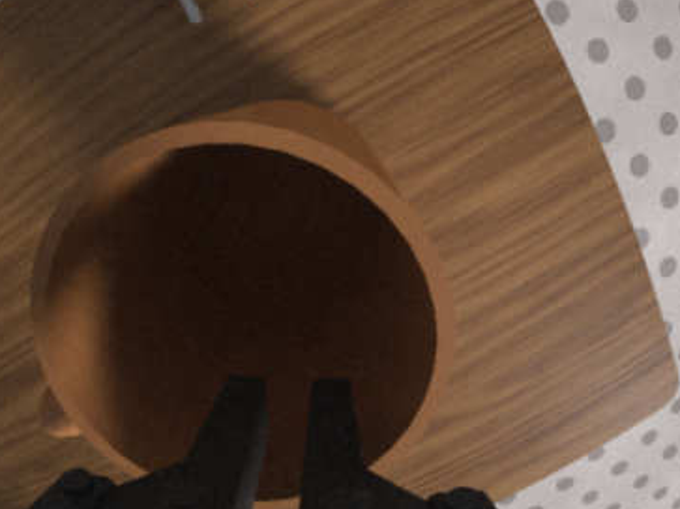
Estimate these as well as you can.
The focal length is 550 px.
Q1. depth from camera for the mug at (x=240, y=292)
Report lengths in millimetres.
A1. 182mm

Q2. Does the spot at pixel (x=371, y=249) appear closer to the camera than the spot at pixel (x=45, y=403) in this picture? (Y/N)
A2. N

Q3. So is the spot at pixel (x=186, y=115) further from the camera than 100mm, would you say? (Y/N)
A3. Y

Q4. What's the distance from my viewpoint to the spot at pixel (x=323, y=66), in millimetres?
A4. 168mm

